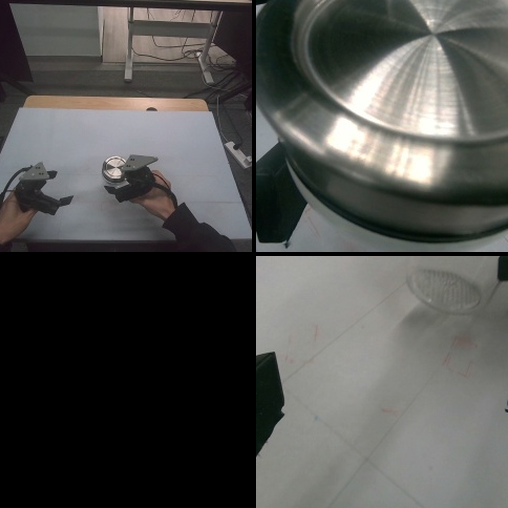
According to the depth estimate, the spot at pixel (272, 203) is 67 mm from the camera.
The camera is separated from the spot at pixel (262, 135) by 217 mm.
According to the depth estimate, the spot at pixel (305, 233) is 162 mm from the camera.
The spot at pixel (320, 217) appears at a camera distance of 168 mm.
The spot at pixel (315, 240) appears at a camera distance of 159 mm.
